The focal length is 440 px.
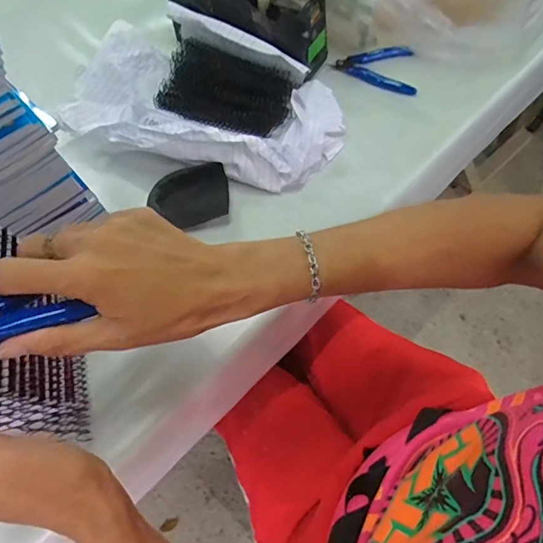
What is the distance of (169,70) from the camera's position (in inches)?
21.97

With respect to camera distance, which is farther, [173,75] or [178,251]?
[173,75]

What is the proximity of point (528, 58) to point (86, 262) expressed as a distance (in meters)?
0.624

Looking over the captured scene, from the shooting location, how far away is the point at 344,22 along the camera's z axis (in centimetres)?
56.5

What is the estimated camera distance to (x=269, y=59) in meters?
0.538

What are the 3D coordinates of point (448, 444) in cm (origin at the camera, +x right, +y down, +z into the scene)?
(14.3, 13.9, 35.2)

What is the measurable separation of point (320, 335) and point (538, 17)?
496 mm

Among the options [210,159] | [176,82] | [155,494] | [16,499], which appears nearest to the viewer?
[16,499]

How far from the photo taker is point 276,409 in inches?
23.53

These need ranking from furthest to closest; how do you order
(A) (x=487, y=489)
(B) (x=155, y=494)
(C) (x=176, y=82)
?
(B) (x=155, y=494)
(C) (x=176, y=82)
(A) (x=487, y=489)

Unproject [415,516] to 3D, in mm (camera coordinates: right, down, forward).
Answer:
(106, 180, 320)

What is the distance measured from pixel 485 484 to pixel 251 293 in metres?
0.190

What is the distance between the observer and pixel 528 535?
232 mm

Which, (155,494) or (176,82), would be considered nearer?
(176,82)

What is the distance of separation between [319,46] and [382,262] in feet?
1.236

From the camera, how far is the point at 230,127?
535 millimetres

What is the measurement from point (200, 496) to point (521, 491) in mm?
996

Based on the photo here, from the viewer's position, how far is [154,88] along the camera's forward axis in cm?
55.7

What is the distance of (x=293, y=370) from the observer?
706 mm

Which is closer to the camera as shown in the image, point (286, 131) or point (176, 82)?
point (286, 131)

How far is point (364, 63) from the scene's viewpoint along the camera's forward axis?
0.584 m

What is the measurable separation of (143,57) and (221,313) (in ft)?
1.409

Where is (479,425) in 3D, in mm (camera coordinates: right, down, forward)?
(159, 117, 332)
